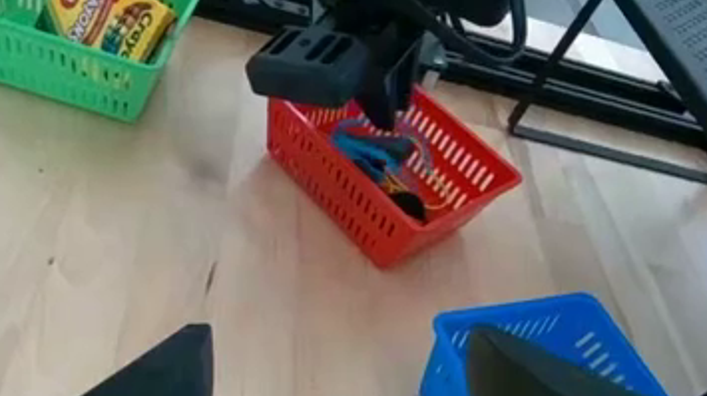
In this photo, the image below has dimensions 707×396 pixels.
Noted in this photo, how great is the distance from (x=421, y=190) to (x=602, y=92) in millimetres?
300

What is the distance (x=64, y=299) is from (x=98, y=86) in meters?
0.157

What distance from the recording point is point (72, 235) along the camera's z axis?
0.354 meters

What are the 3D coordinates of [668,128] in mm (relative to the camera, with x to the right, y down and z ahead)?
(310, -68, 679)

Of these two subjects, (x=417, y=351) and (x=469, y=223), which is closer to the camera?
(x=417, y=351)

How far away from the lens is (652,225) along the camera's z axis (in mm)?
564

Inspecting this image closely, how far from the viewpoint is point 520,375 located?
0.088 m

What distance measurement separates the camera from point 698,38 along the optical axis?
0.445 m

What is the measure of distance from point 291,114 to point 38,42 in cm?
16.5

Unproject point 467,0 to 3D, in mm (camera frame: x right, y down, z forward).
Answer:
(54, -96, 331)

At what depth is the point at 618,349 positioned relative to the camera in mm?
362

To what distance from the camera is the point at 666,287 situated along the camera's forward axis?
50.9 centimetres

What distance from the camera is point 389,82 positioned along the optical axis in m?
0.370

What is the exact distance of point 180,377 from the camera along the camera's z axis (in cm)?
8.0

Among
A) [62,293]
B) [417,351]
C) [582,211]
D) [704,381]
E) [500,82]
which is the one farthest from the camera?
[500,82]

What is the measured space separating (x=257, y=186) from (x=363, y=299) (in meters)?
0.108

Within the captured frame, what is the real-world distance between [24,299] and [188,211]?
0.114 m

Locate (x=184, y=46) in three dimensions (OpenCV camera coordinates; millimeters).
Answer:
(-139, -123, 525)

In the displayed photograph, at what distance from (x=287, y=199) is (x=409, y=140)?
0.093 m

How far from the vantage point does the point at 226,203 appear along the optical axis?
0.414 metres

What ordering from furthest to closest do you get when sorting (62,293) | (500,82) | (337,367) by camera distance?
(500,82) > (337,367) > (62,293)

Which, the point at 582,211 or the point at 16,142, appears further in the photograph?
the point at 582,211

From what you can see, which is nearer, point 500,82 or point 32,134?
point 32,134
